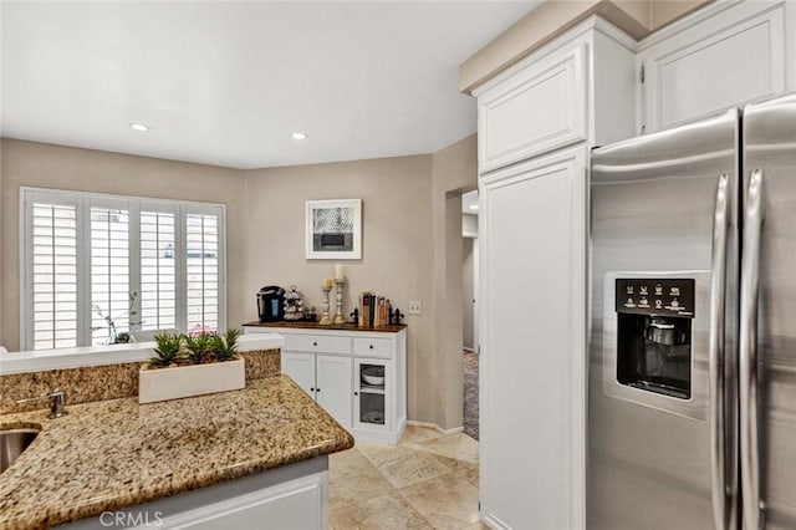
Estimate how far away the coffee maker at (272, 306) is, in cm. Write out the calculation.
Opposite edges: (271, 285), (271, 321)
Real span: about 36.2 cm
Apparent span = 321 - 285 = 36 px
Focal length: about 380 px
Depth = focal length * real span / apparent span = 380 * 36.2 / 36 = 382.1 cm
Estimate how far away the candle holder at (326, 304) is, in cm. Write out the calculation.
Opposite edges: (328, 285), (325, 325)
Real span: about 39.2 cm
Apparent span = sqrt((328 - 325)^2 + (325 - 285)^2) = 40 px
Depth = focal length * real span / apparent span = 380 * 39.2 / 40 = 372.4 cm
